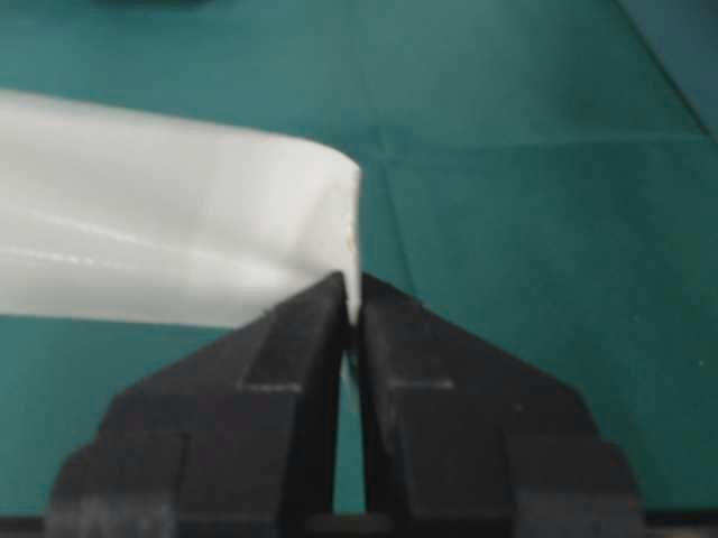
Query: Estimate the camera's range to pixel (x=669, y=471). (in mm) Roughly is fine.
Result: roughly 203 millimetres
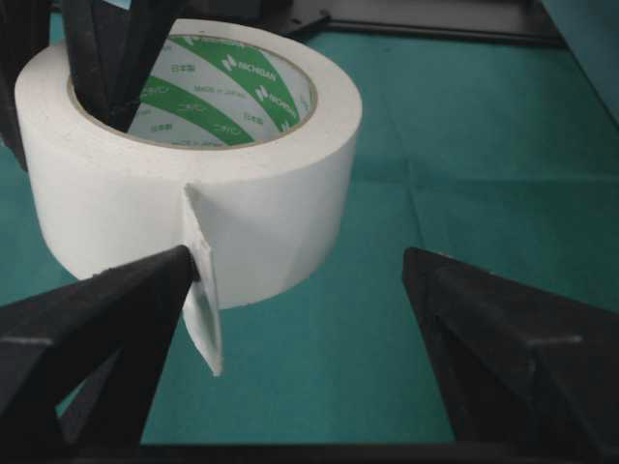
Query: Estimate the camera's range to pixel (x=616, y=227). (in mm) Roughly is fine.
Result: roughly 483 millimetres
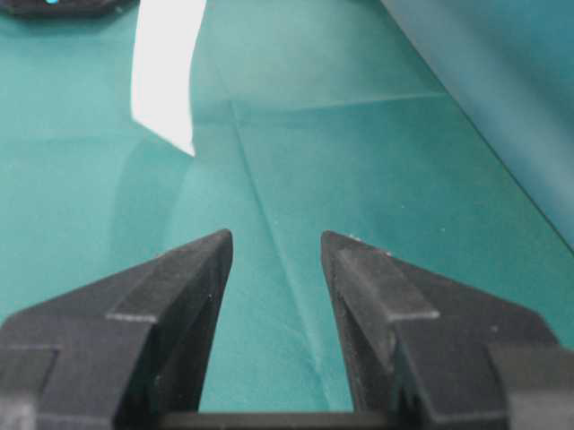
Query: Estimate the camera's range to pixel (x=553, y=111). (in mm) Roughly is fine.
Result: roughly 474 millimetres
